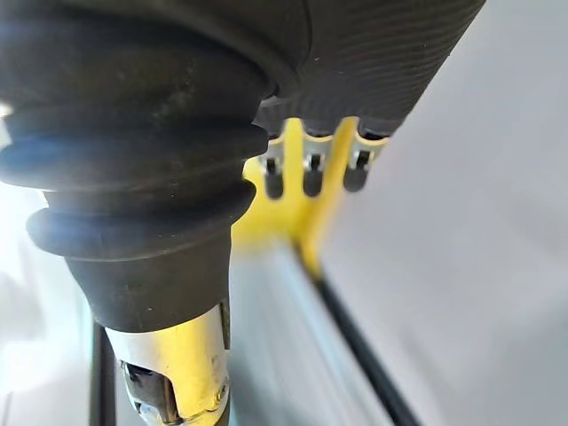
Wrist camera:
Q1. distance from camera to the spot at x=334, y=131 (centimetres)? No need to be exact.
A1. 13 cm.

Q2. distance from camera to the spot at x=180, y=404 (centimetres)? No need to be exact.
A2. 9 cm.

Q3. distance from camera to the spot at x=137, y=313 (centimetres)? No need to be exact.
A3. 7 cm.

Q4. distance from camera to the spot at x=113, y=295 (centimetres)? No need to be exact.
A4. 7 cm.

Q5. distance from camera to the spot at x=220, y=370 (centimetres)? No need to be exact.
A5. 10 cm.

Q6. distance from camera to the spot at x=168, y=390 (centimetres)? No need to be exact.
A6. 9 cm.

